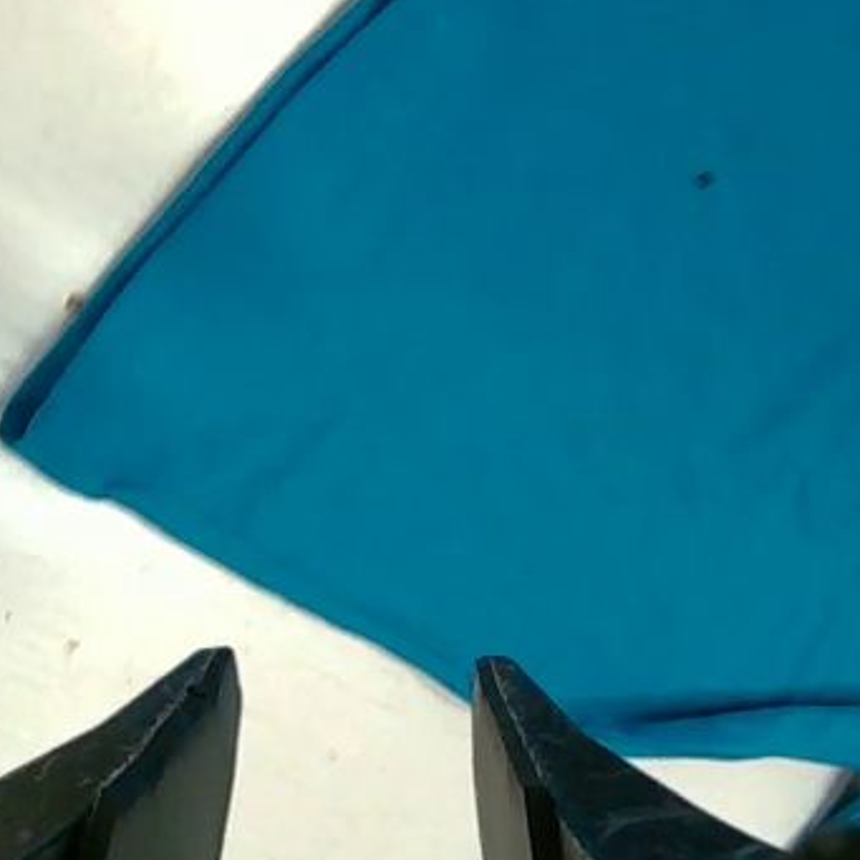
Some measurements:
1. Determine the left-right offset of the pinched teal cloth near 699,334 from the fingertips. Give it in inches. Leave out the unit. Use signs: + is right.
3.4
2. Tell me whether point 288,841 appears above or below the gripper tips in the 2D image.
below
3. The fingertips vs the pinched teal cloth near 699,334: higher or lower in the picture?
lower
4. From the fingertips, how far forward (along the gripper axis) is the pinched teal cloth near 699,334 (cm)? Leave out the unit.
13.1
